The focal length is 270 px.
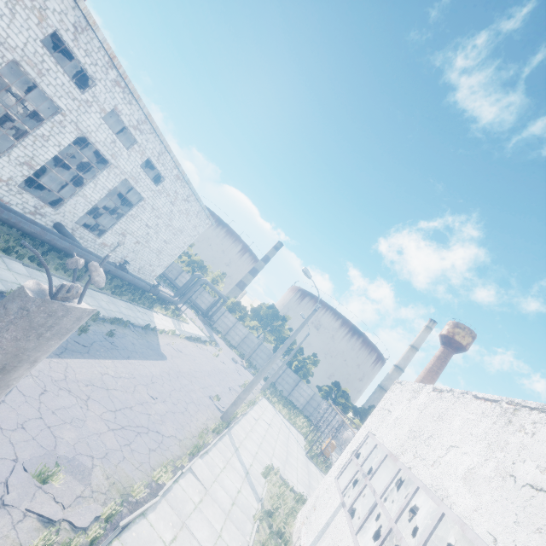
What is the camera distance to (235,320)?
4841 cm

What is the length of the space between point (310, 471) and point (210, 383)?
10.2 meters

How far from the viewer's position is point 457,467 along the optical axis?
6254 mm

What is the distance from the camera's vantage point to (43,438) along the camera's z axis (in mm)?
6469

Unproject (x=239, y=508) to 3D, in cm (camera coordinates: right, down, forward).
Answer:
(-124, 865, 1005)

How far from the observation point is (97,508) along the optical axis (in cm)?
605

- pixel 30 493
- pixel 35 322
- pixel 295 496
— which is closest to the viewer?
pixel 35 322

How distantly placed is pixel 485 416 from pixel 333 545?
239 inches

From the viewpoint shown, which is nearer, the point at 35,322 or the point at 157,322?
the point at 35,322

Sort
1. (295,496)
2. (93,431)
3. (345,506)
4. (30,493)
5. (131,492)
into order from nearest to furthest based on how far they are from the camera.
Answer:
1. (30,493)
2. (131,492)
3. (93,431)
4. (345,506)
5. (295,496)

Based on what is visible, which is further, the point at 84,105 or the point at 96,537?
the point at 84,105

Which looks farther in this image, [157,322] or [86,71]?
[157,322]

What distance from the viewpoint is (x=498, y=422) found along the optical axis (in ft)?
20.2

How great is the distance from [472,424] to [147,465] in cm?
918

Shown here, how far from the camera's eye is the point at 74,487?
19.9 ft

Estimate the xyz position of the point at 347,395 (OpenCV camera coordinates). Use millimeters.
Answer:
(12424, 20376, 45438)

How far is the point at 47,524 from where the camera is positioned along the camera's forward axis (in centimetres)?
512

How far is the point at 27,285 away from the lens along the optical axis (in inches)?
63.2

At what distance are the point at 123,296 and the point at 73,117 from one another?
12.4 meters

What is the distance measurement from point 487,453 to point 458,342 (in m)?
81.4

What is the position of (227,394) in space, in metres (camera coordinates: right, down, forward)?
(-3.48, 9.28, 20.83)

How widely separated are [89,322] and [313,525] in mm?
13016

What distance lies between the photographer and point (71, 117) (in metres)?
16.5
